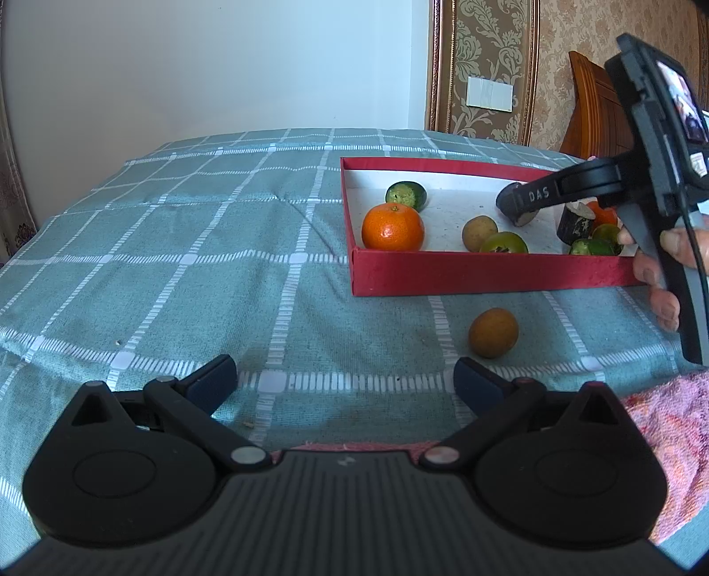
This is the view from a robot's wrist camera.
<question>If I'm looking through this camera, how far away is the teal checked bedspread at pixel <199, 247>?
[A] 125 mm
[B] 961 mm
[C] 488 mm
[D] 247 mm</question>
<answer>[D]</answer>
<question>Would the brown fruit at pixel <493, 332> be more than 60 mm from the camera in this shot?
[A] Yes
[B] No</question>
<answer>[A]</answer>
<question>Estimate the distance between the camera and the point at <586, 298>.
[A] 199 mm
[B] 97 mm
[C] 408 mm</question>
<answer>[A]</answer>
<question>What depth does the camera see the point at <396, 353> at?
[A] 86 mm
[B] 166 mm
[C] 319 mm</question>
<answer>[B]</answer>
<question>I want to know how far the point at <161, 149> is from the camera.
[A] 151 mm
[B] 560 mm
[C] 78 mm
[D] 291 mm</question>
<answer>[B]</answer>
<question>camera to the point at <207, 102> distance pls
[A] 709 mm
[B] 347 mm</question>
<answer>[A]</answer>
<question>Along the optical axis, what's the offset from the point at <305, 397> to the point at <112, 264>?
[A] 141 mm
[B] 86 mm</question>
<answer>[B]</answer>
